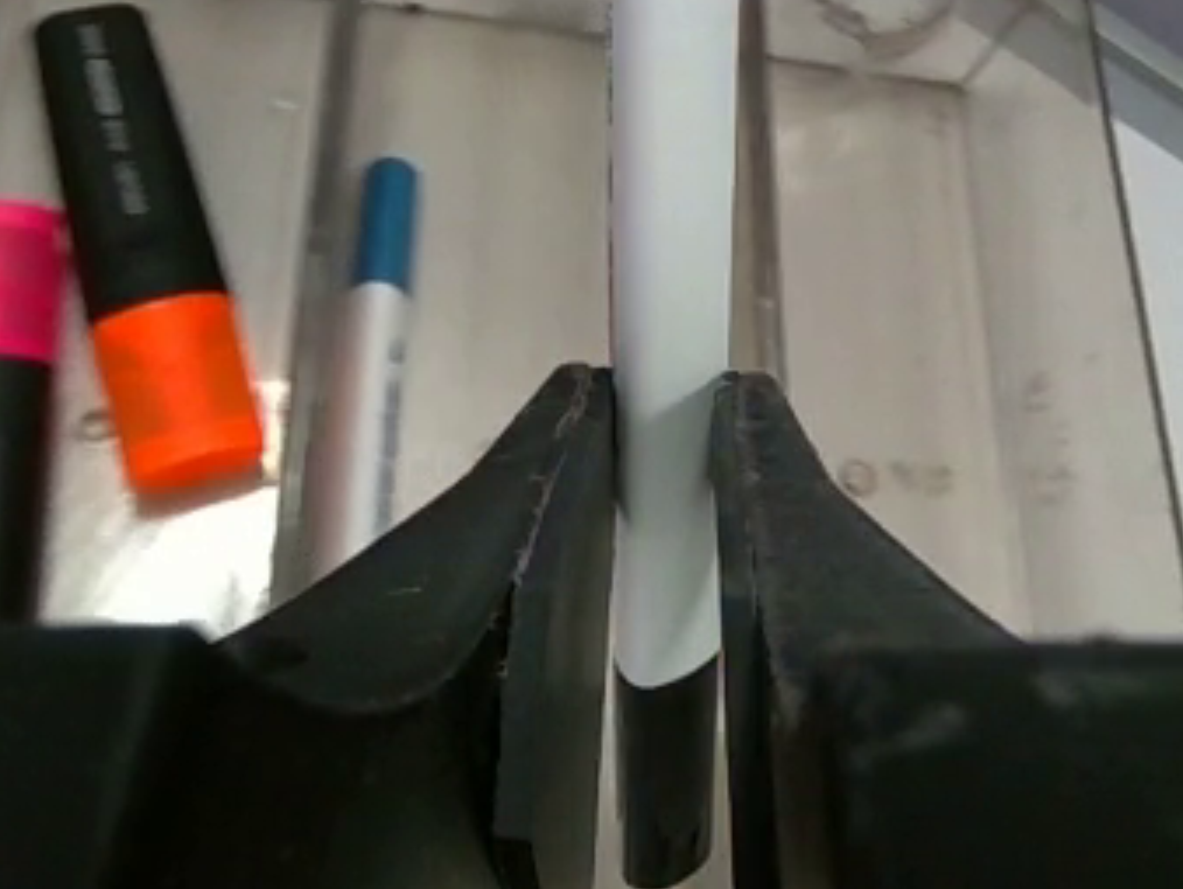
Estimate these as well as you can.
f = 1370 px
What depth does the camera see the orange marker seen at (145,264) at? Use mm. The camera is 259 millimeters from the orange marker seen at (145,264).
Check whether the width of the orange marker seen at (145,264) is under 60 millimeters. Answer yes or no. yes
